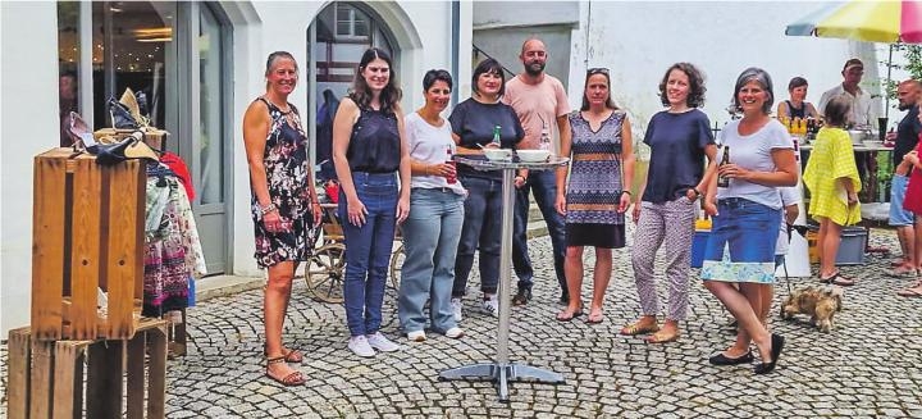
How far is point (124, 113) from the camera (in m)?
5.496
